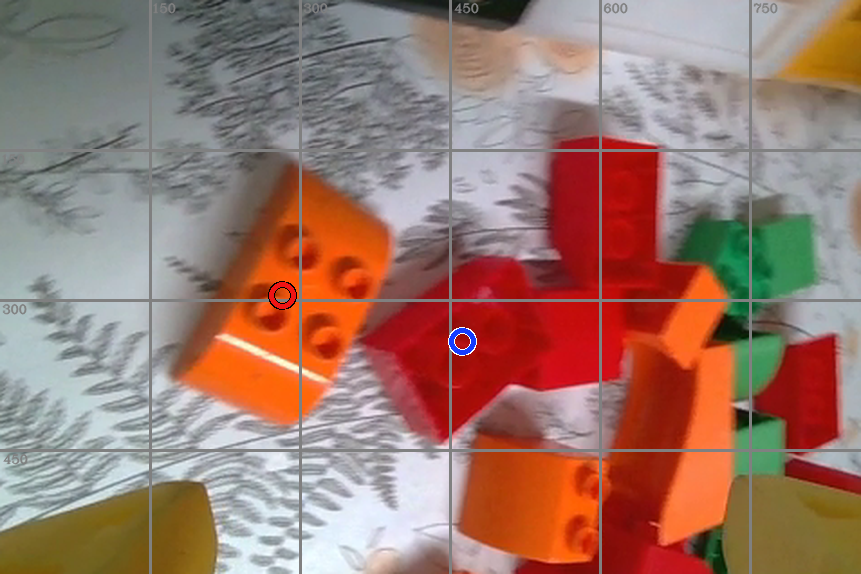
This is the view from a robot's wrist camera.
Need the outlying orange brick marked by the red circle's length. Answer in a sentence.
It measures roughly 2.3 inches.
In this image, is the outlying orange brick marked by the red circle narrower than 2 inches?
yes
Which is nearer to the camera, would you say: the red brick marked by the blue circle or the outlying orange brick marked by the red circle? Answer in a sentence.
The outlying orange brick is in front.
